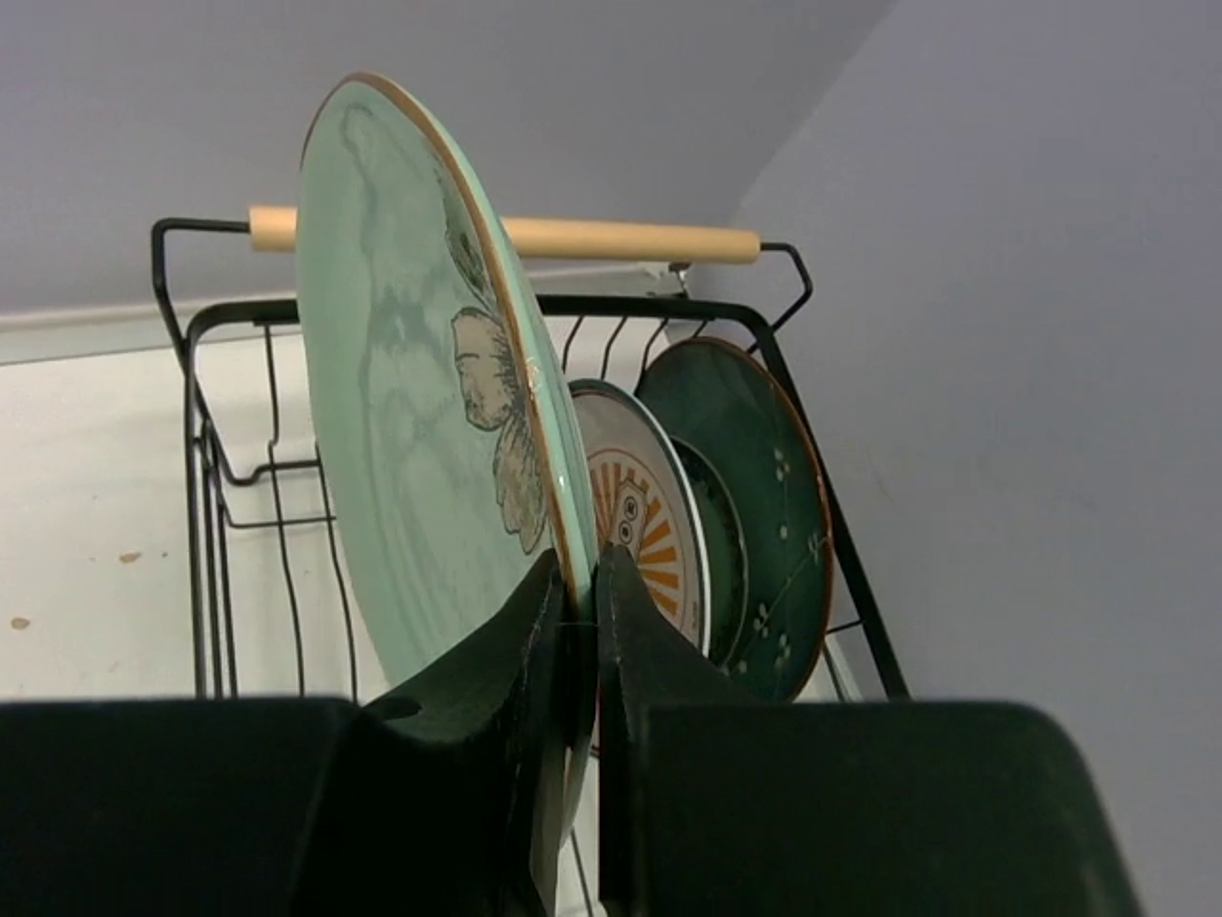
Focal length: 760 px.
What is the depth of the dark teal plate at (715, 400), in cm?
37.8
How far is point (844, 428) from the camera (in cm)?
54.8
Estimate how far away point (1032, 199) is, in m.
0.398
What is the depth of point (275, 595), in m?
0.425
